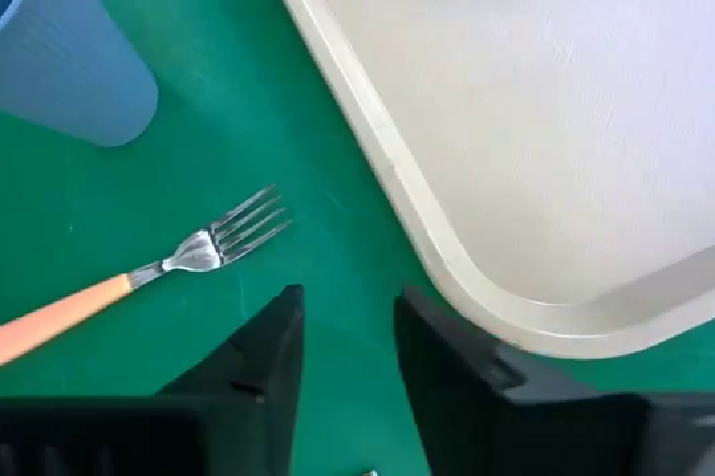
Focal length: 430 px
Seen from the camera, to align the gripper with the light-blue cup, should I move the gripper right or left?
left
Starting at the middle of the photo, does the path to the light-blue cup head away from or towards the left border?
towards
